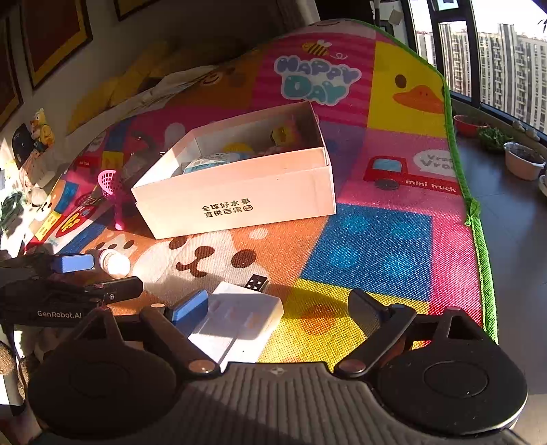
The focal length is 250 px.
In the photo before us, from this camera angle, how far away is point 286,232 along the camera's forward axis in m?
0.230

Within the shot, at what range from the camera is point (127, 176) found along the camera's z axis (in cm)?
35.1

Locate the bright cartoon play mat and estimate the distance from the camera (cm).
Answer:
(372, 240), 19.9 cm

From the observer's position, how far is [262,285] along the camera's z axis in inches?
7.35

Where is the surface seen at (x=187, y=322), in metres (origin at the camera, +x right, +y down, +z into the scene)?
(-0.039, 0.041, 0.102)

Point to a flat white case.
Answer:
(239, 315)

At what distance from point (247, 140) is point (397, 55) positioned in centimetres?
32.3

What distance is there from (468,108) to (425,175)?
7.785 ft

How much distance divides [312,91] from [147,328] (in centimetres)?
41.3

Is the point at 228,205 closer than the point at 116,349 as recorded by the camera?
No

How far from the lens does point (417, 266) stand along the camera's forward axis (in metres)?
0.166

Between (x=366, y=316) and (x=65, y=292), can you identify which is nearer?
(x=366, y=316)

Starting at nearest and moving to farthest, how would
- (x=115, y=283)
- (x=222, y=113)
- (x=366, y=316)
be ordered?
1. (x=366, y=316)
2. (x=115, y=283)
3. (x=222, y=113)

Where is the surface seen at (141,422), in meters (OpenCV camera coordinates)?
(-0.026, 0.037, 0.033)

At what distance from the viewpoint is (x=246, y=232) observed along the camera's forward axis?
0.795 ft

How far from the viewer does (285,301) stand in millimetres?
170

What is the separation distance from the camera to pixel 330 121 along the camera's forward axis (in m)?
0.379

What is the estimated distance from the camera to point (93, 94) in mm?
969

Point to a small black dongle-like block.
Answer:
(257, 283)

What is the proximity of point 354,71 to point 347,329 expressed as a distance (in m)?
0.410

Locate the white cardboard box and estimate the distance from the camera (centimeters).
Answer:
(239,202), 22.8 centimeters
